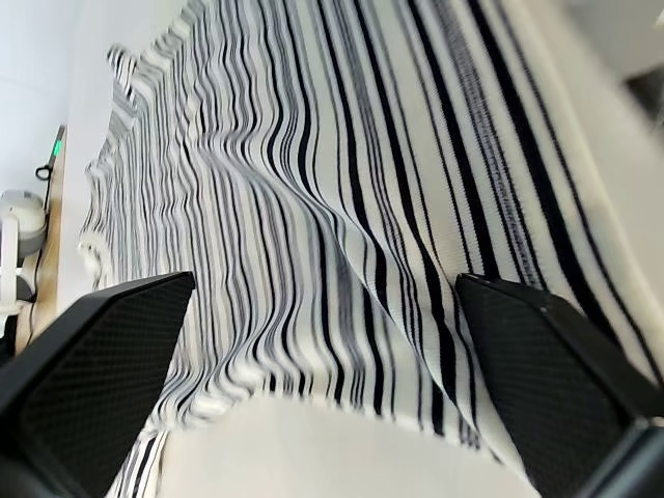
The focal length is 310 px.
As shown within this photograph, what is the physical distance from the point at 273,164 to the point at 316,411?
0.393 feet

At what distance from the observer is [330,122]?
140 millimetres

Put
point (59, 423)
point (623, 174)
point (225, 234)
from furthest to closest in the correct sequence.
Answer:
point (225, 234)
point (623, 174)
point (59, 423)

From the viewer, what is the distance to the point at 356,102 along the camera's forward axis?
133mm

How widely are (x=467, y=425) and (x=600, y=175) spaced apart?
0.079 metres

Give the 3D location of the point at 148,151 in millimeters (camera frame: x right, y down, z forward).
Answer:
(-168, -104, 287)

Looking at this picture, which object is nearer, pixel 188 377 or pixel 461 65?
pixel 461 65

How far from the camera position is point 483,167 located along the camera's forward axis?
0.328 ft

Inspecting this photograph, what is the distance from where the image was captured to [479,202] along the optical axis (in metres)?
0.100

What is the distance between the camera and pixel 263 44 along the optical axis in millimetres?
179

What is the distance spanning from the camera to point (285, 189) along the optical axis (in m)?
0.158

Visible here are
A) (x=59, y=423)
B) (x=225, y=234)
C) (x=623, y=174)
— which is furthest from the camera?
(x=225, y=234)

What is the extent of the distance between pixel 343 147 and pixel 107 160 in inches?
14.16

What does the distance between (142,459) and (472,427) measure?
0.236 metres

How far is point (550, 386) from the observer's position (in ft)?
0.198

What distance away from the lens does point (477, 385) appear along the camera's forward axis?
88 mm

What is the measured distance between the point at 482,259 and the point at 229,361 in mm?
140

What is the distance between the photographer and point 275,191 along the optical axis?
0.164 meters

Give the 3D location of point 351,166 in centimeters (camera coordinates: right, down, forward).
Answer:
(0.7, -4.1, 12.8)

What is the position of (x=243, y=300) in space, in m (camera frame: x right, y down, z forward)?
(-0.050, 0.019, 0.174)

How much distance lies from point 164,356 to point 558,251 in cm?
11.1

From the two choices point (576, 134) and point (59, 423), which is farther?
point (576, 134)

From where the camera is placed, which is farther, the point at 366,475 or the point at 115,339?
the point at 366,475
